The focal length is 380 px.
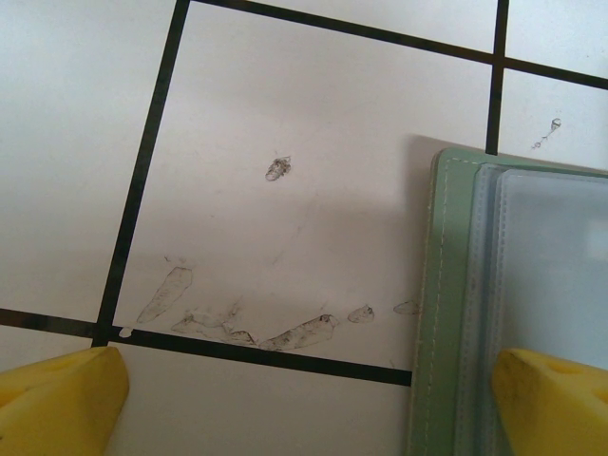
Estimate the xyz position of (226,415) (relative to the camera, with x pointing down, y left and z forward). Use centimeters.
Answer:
(4.7, 1.9, 9.6)

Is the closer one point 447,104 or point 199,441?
point 199,441

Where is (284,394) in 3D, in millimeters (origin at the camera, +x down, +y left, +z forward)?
(43, 5, 98)

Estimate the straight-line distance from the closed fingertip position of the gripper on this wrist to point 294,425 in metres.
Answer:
0.017

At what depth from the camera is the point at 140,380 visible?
0.312 feet

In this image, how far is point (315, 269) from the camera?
0.103 metres

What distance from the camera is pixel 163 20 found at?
0.110 metres

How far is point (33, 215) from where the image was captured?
3.88 inches

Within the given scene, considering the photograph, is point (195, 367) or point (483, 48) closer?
point (195, 367)

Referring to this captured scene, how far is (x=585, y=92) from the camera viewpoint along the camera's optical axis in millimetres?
120

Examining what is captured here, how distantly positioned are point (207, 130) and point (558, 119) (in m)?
0.109

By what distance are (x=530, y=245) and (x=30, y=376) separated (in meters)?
0.122

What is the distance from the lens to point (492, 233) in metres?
0.102

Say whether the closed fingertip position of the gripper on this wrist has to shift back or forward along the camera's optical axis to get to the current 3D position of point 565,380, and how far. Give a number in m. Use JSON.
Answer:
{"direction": "back", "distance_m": 0.020}

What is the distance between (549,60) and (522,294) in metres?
0.078

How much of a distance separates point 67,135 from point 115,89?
18 mm

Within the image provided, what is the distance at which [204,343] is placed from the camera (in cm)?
9.8

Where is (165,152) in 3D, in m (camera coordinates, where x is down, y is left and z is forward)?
(-0.022, 0.038, 0.104)

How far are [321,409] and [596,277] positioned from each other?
84mm

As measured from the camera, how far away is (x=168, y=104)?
0.350 feet

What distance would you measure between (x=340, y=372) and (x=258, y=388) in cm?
2.2

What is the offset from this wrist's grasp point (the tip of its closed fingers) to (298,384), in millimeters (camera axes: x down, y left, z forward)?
(6, 2, 5)

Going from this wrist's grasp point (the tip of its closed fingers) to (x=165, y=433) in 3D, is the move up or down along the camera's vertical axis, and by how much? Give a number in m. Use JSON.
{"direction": "down", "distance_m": 0.017}

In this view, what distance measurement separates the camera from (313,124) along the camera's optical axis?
0.360 feet
